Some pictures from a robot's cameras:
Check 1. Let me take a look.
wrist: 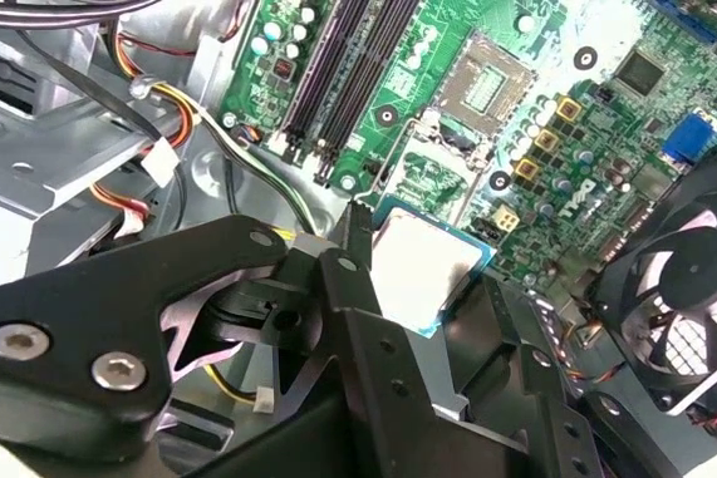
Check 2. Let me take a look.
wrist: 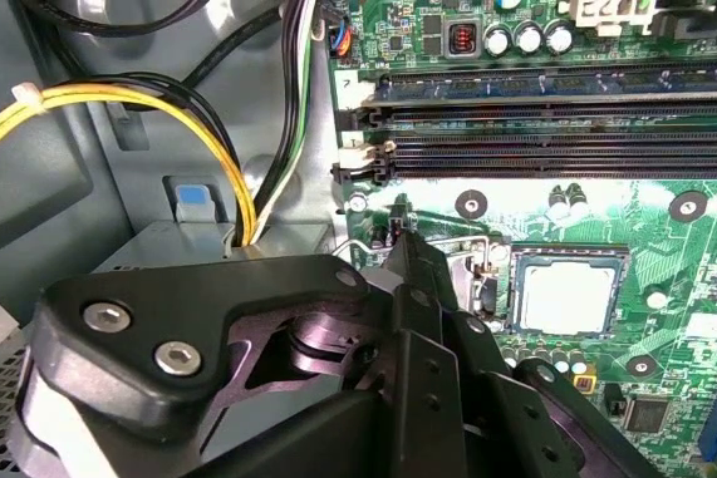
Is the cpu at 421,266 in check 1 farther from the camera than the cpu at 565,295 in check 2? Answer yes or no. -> No
